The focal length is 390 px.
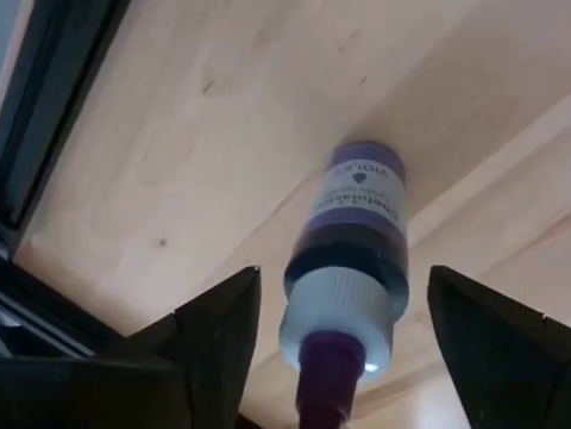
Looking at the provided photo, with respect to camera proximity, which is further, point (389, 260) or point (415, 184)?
point (415, 184)

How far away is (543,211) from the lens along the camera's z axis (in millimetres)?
155

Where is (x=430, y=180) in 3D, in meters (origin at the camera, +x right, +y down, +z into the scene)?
(0.062, -0.015, 0.161)

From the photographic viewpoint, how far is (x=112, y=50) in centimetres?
16.8

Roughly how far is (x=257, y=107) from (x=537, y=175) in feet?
0.39

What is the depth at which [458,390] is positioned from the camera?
8.5 cm

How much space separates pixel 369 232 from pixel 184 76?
4.34 inches

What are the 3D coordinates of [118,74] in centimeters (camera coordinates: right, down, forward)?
(-7.2, -6.1, 17.3)

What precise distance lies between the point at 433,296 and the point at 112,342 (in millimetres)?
235

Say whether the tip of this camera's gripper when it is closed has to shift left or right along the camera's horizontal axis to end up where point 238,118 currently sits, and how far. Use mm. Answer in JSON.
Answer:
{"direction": "left", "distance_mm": 38}

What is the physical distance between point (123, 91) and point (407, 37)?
123mm

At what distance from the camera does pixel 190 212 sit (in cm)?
20.1

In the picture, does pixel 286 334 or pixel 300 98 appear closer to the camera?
pixel 286 334

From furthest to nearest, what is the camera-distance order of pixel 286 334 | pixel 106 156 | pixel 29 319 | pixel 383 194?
pixel 29 319, pixel 106 156, pixel 383 194, pixel 286 334

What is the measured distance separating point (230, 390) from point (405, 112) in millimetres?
120

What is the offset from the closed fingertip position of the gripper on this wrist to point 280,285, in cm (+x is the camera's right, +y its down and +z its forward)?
(-2.1, 1.8, 10.3)

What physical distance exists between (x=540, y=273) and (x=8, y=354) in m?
0.32

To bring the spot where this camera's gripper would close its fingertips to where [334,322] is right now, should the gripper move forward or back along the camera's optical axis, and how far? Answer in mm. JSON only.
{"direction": "back", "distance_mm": 23}

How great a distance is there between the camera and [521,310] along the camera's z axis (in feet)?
0.24

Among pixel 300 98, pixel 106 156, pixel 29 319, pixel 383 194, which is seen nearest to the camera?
pixel 383 194

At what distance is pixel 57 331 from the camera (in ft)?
0.85

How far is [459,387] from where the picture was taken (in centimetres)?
8.5

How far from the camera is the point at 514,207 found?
0.517 feet

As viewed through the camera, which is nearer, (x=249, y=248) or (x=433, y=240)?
(x=433, y=240)

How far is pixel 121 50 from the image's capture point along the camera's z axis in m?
0.17

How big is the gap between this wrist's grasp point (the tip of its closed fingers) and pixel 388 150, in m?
0.07

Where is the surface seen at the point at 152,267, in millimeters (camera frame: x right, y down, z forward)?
(-76, 31, 227)
